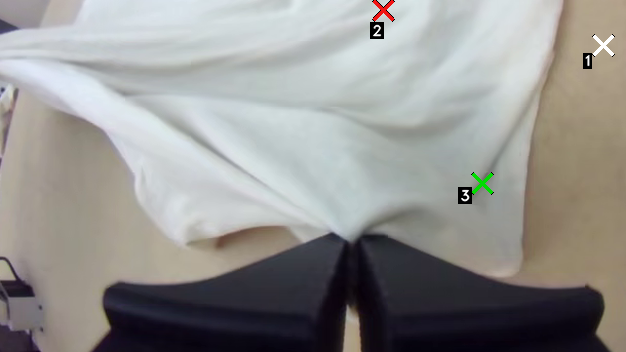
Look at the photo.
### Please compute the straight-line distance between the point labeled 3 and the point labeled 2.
5.4 in.

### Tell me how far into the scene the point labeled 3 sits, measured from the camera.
7.1 in.

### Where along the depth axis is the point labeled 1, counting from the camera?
6.3 in.

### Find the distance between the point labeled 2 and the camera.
8.8 in.

